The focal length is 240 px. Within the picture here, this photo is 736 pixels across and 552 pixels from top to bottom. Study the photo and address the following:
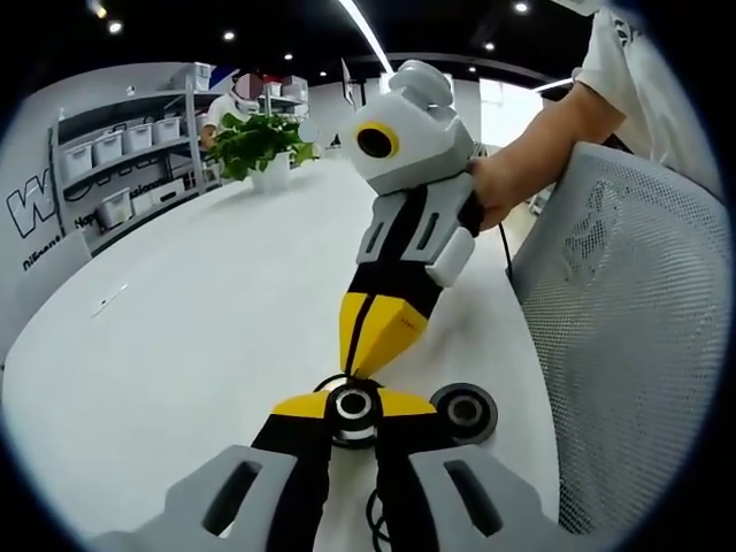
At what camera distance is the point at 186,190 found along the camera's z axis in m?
1.884

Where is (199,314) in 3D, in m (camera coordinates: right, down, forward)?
(-0.180, 0.037, 0.220)

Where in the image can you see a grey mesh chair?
[626, 334]

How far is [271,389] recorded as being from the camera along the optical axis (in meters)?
0.149

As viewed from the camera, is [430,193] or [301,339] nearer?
[430,193]

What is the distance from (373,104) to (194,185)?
269.3 centimetres

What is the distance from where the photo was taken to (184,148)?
67.08 inches

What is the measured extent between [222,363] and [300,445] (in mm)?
141

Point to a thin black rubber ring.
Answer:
[326, 382]

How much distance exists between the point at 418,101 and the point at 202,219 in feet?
2.207

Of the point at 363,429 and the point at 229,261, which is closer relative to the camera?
the point at 363,429

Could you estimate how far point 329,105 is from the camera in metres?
4.025

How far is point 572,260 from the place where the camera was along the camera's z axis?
0.167m

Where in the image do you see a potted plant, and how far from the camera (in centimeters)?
(259, 139), 59.6 centimeters

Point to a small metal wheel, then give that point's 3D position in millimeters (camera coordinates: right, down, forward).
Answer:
(353, 412), at (-6, 70, 116)

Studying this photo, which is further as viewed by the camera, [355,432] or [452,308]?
[452,308]

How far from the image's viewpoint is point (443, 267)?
0.391 feet

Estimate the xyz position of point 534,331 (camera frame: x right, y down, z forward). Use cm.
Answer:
(16.5, 5.0, 19.3)

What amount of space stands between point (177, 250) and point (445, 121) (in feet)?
1.682

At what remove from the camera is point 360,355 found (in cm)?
12.8

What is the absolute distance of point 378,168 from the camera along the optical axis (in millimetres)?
152
